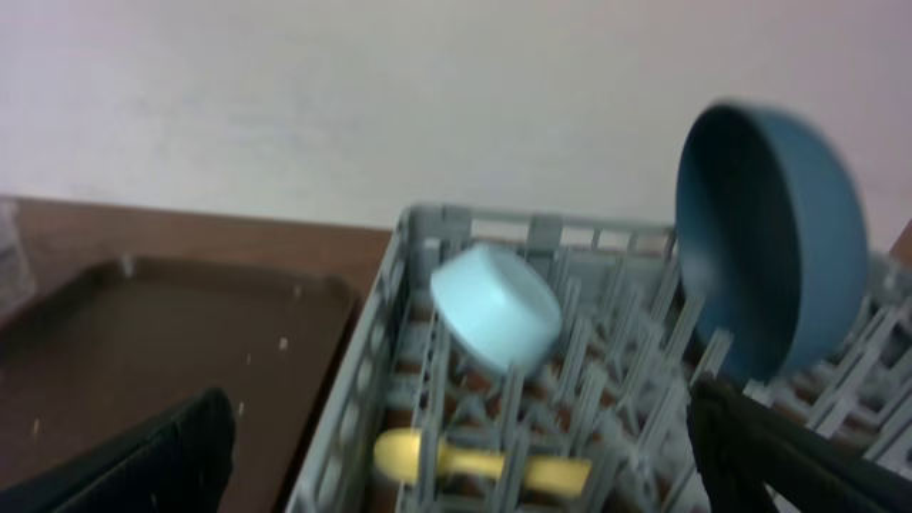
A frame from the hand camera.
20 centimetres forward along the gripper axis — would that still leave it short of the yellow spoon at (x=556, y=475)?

no

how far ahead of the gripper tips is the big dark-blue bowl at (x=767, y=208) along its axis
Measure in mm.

266 millimetres

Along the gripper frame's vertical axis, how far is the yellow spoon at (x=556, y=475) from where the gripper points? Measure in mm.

down: 194 millimetres

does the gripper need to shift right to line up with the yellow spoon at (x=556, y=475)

yes

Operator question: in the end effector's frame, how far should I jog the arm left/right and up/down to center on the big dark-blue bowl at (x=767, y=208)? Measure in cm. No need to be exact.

right: 24 centimetres / down: 4 centimetres

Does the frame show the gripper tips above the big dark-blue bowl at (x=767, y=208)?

no

